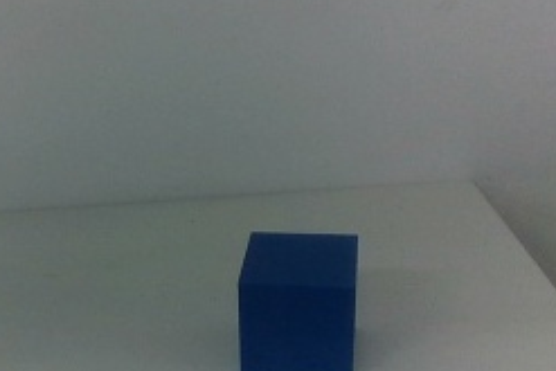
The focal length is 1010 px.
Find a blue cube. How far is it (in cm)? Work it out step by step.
Position in the image: (298, 270)
Opposite edges: (238, 305), (355, 309)
Apparent size = sqrt((355 - 238)^2 + (309 - 305)^2) = 117 px
Physical size: about 5.0 cm
Distance = focal length * physical size / apparent size = 1010 * 5.0 / 117 = 43.2 cm
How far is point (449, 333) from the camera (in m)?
0.491
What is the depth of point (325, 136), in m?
0.640
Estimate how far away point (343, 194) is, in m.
0.650
